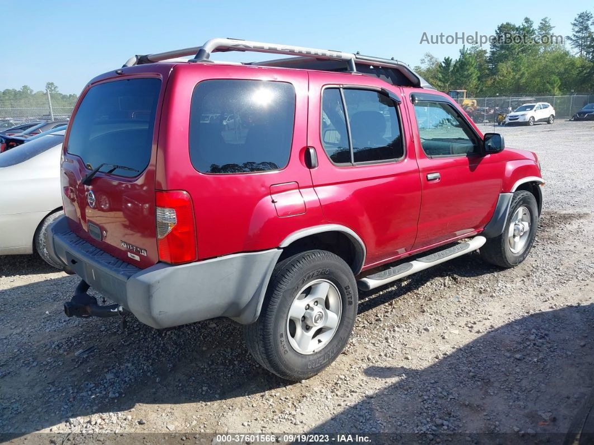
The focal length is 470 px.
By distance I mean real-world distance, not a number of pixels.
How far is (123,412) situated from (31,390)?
764mm

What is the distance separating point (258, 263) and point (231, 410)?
3.21 feet

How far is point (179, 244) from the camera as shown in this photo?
2652mm

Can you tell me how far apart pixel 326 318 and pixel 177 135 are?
64.4 inches

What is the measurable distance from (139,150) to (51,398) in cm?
180

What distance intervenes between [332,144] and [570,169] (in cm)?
1131

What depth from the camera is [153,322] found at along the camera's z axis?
266 cm

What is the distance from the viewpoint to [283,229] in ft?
9.73

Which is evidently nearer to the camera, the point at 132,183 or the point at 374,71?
the point at 132,183

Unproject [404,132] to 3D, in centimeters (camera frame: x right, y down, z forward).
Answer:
(89, -74, 389)

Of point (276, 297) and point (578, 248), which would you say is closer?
point (276, 297)

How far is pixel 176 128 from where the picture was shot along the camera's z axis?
103 inches

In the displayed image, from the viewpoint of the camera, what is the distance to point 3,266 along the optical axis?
226 inches

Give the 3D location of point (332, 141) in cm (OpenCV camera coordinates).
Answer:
(25, -57, 334)

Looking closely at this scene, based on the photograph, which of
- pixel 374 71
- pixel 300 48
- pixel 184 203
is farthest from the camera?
pixel 374 71

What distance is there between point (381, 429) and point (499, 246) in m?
2.96

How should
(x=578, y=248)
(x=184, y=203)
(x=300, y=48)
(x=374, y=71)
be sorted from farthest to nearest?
(x=578, y=248), (x=374, y=71), (x=300, y=48), (x=184, y=203)

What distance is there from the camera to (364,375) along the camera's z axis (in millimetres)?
3361

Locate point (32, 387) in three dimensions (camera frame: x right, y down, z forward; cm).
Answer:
(-185, 115, 328)

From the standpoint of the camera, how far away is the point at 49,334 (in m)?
4.00

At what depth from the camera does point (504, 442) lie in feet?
8.77

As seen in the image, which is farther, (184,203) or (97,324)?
(97,324)

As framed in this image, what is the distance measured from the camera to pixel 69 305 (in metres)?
3.28
